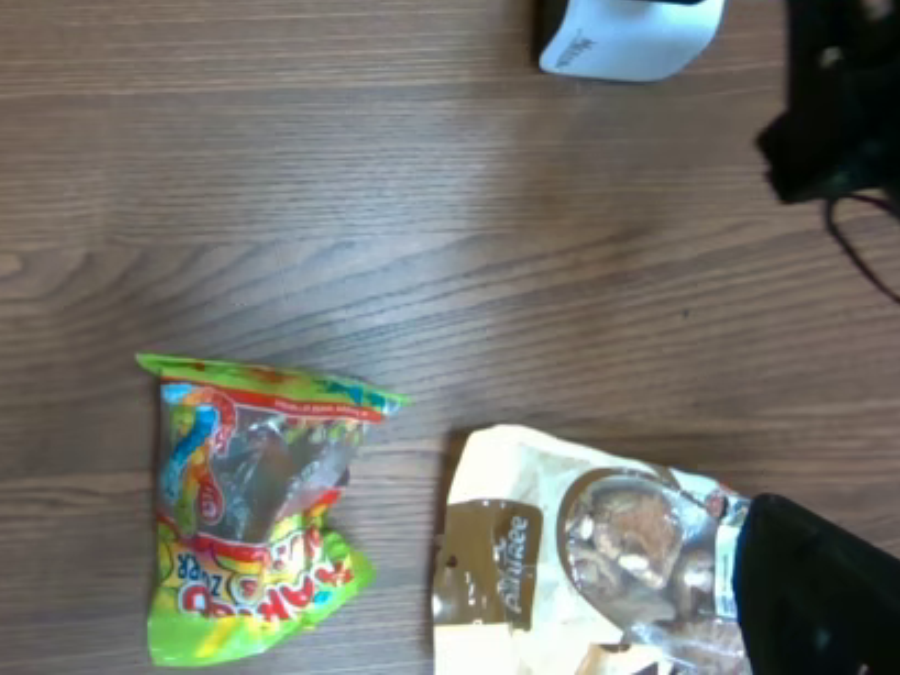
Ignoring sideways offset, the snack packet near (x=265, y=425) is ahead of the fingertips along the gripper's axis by 229 mm.
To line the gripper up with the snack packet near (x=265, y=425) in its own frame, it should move 43 mm to the left and 158 mm down.
